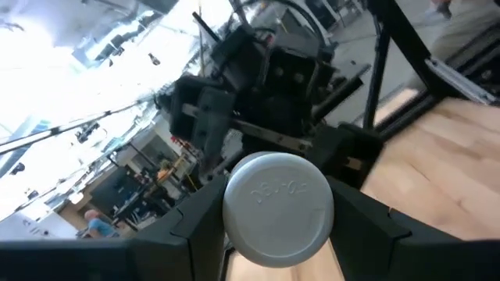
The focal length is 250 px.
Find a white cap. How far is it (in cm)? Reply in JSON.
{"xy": [278, 197], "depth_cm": 8.5}
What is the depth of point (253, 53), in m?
0.275
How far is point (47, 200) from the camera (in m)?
4.322
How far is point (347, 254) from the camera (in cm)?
8.1
